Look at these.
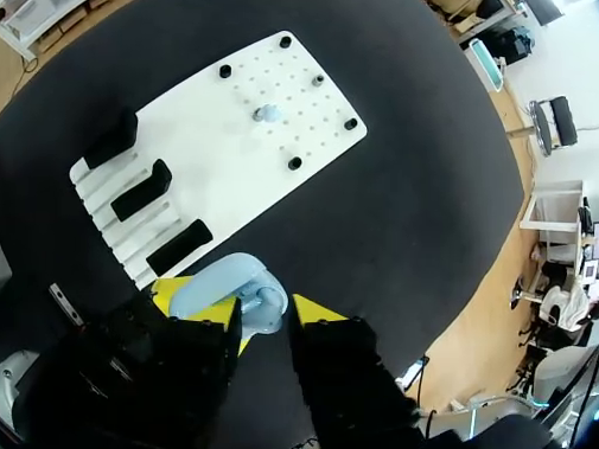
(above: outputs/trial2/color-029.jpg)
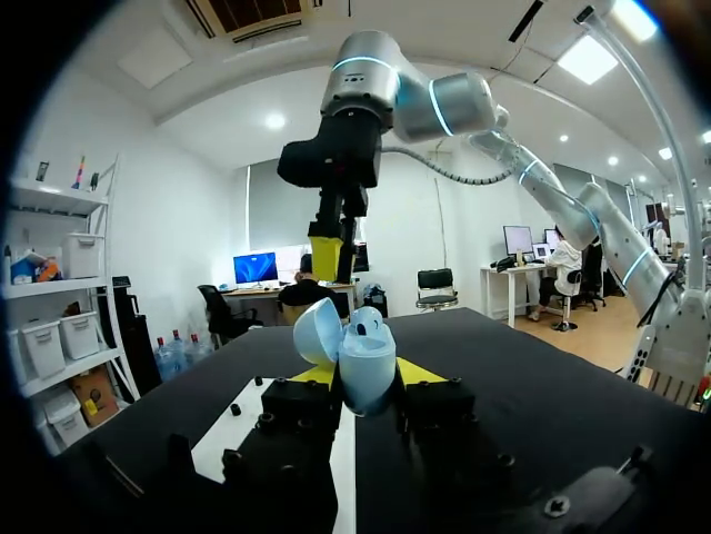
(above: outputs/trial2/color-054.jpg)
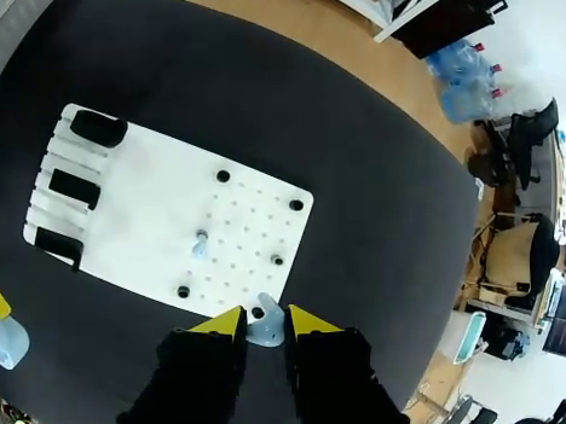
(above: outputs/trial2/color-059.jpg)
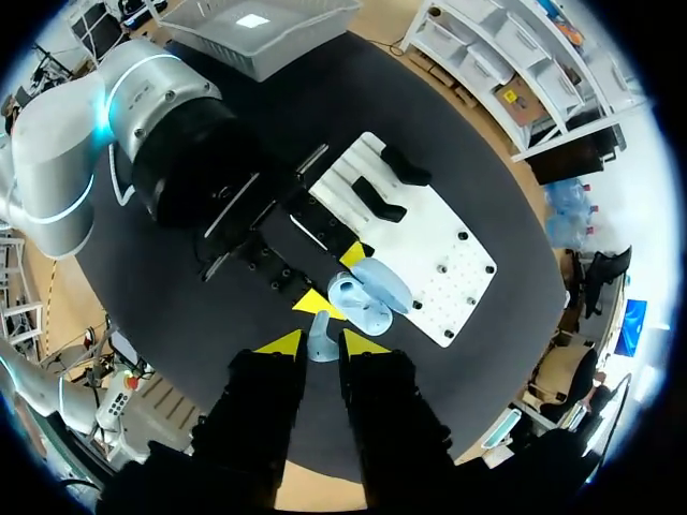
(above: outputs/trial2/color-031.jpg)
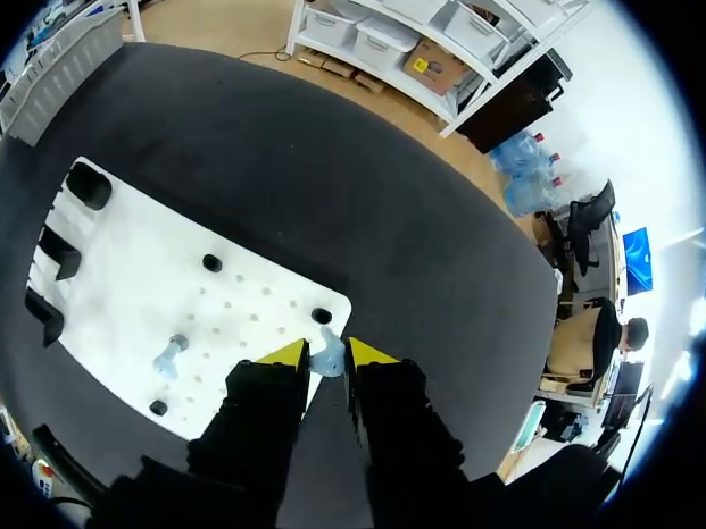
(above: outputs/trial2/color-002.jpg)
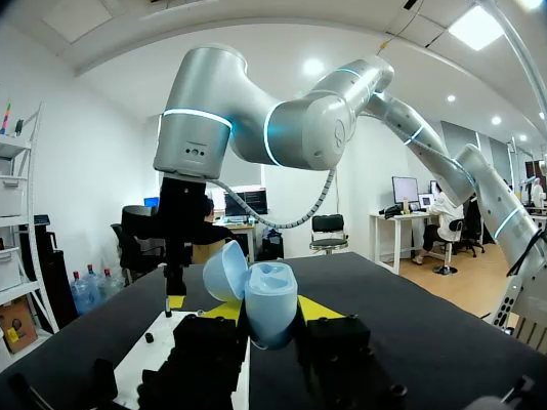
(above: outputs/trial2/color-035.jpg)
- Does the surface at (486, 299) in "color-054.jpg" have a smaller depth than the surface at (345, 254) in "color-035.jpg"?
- No.
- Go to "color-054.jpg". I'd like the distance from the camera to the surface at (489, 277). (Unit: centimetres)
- 248.7 cm.
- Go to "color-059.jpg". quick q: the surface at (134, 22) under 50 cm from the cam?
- Yes.
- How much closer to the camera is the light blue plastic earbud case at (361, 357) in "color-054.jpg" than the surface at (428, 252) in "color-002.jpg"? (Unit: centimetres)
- 11.5 cm.
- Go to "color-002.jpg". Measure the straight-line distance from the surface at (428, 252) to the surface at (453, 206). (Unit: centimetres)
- 6.3 cm.
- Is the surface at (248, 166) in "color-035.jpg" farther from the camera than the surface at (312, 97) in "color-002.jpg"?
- Yes.
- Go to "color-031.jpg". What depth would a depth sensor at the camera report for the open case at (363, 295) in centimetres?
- 14.3 cm.
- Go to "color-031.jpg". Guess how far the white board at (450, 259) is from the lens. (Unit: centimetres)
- 28.7 cm.
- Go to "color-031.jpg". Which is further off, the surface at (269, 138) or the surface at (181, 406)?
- The surface at (181, 406).
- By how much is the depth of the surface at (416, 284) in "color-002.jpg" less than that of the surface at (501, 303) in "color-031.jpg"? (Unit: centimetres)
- 11.2 cm.
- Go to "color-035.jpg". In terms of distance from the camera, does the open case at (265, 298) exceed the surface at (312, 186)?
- No.
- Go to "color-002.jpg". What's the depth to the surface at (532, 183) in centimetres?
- 122.8 cm.
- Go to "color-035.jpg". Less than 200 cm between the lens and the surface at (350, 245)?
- No.
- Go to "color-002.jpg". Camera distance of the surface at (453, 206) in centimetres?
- 22.4 cm.
